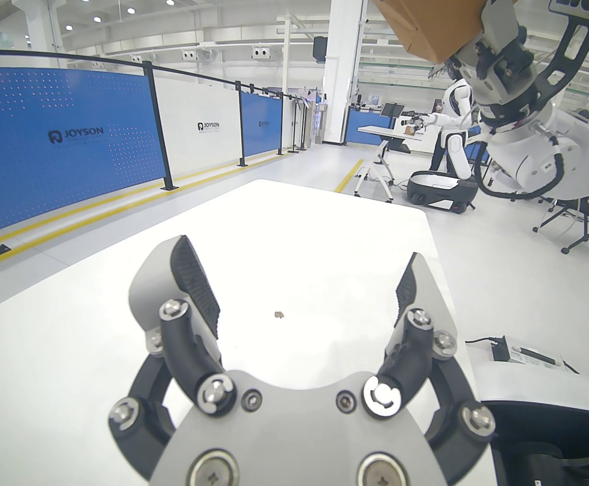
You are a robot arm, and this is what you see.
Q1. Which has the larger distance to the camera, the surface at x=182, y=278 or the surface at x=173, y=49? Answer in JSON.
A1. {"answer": "surface at x=173, y=49"}

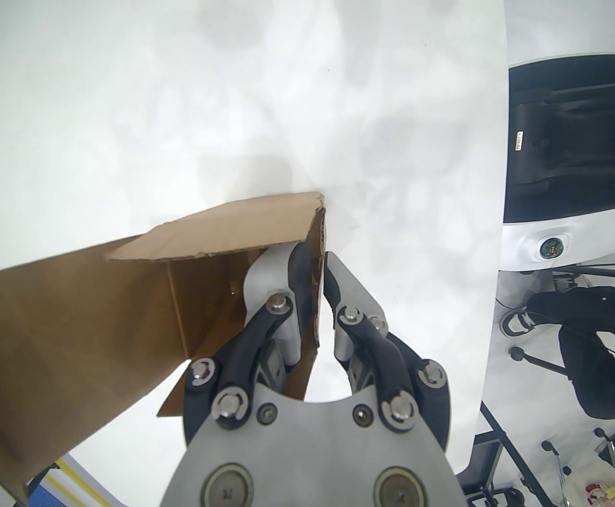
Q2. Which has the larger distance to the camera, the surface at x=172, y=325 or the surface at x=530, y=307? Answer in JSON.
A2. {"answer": "surface at x=530, y=307"}

